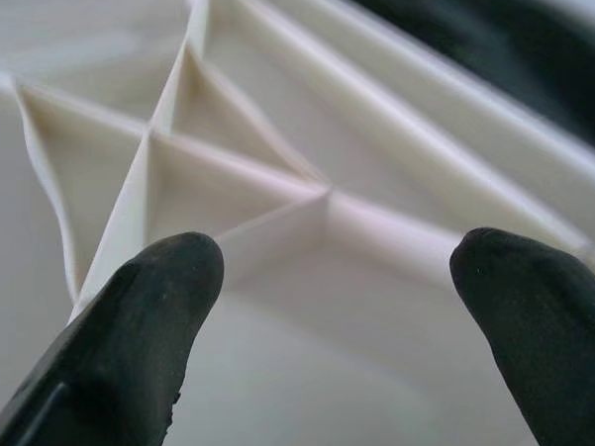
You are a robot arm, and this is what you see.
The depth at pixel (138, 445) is 0.060 meters.
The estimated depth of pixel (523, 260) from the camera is 0.074 meters.
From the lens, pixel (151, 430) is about 0.064 meters away.
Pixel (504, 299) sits 0.079 meters from the camera.
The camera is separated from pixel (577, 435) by 0.061 meters.
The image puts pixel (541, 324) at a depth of 0.068 meters.
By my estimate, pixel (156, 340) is 0.070 meters from the camera.
